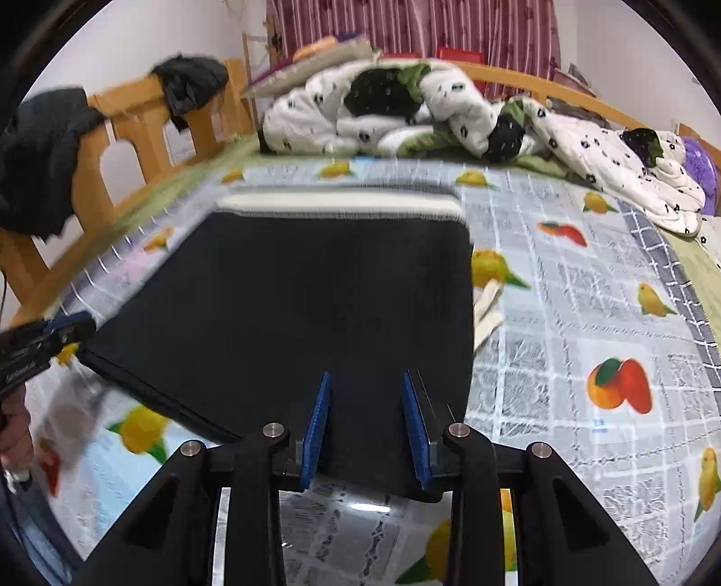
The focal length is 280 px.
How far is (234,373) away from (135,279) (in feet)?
1.01

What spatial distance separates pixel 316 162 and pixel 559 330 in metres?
0.51

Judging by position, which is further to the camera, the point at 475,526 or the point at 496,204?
the point at 496,204

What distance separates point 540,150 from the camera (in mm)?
483

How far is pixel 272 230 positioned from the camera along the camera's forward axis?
0.798 feet

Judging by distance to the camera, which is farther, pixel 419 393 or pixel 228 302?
pixel 228 302

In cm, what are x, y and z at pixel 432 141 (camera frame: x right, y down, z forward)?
(13.7, -34.2, 48.9)

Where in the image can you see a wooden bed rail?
(152, 141)

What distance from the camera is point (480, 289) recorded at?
0.24m

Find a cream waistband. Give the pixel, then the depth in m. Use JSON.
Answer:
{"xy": [343, 205], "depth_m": 0.243}

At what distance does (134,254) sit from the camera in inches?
14.15

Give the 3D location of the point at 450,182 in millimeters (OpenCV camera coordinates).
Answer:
(139, -204, 409)

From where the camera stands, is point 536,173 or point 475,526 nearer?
point 475,526

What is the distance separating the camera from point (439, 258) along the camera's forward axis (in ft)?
0.60

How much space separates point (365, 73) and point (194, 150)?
672 millimetres

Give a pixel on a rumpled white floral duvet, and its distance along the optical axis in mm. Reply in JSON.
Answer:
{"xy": [451, 117], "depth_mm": 441}

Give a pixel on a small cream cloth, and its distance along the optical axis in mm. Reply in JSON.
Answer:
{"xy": [489, 311], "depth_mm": 216}

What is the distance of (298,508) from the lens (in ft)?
0.40

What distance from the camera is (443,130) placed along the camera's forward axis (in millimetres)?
482

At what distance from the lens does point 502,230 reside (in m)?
0.30

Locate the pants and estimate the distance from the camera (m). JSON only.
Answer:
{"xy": [316, 316], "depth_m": 0.172}

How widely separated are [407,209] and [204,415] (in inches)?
8.37
